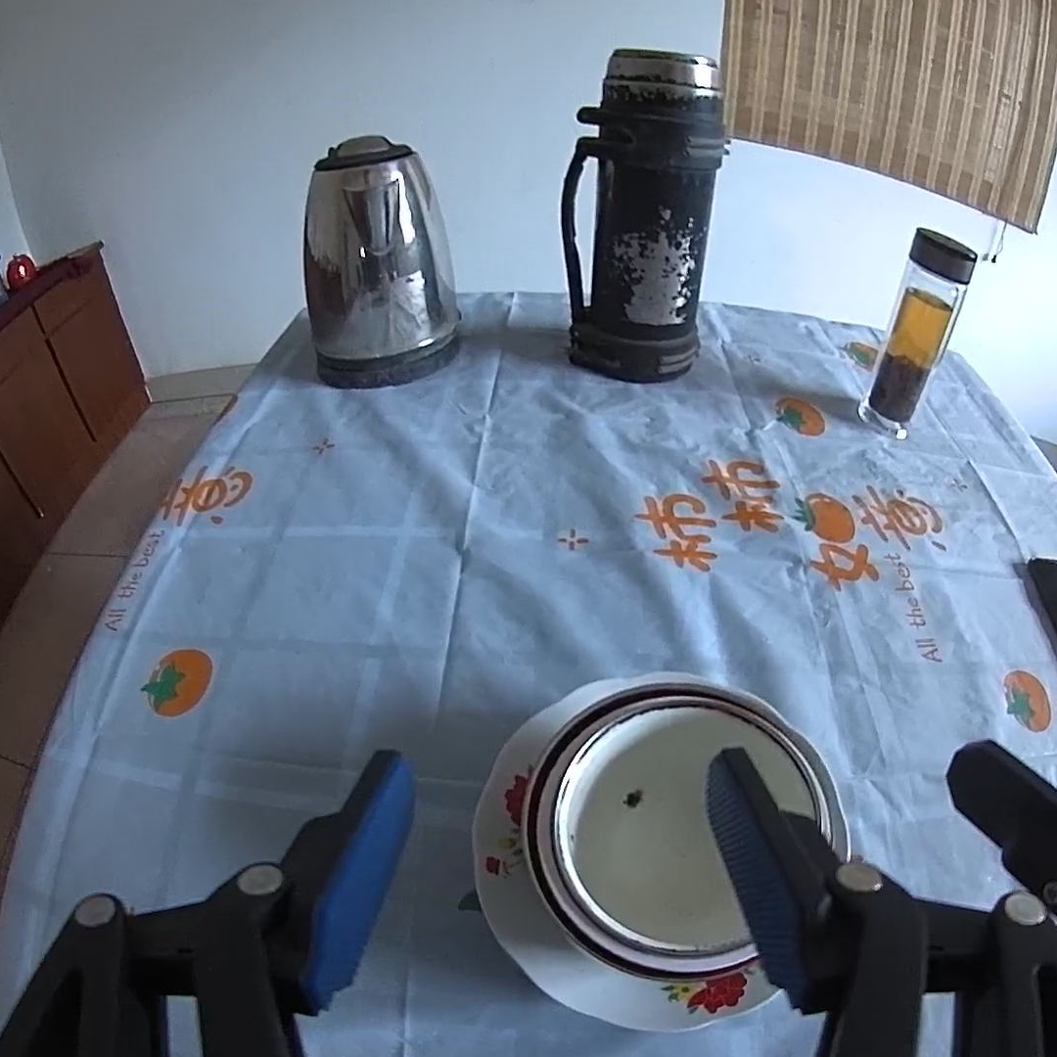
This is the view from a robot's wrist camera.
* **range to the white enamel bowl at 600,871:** 25.4 cm
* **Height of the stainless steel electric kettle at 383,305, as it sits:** 22.7 cm
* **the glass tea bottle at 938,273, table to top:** 20.5 cm
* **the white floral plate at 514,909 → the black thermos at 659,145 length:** 53.2 cm
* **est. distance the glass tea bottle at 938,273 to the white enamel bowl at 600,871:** 54.7 cm
